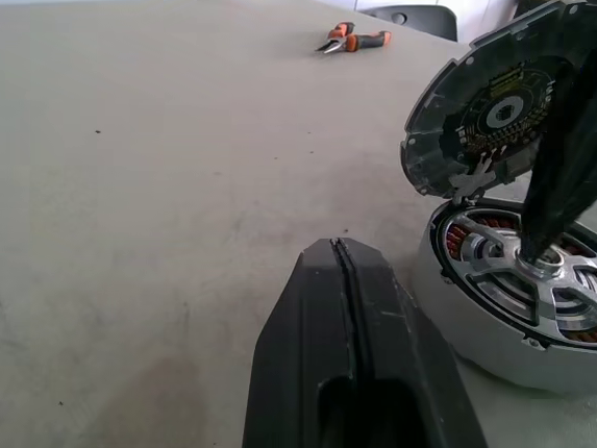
Q: Where in the image do you see the round lid, and how far from the camera (in centimeters)?
A: (486, 105), 13.7 cm
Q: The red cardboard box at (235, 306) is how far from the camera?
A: The camera can't see the red cardboard box from here.
Q: Please report the distance between the lens and point (350, 56).
A: 47.8 cm
Q: motor housing visible?
A: Yes
Q: Find the spoked rotor. Give the pixel, then the depth in centimeters.
A: (531, 272), 15.0 cm
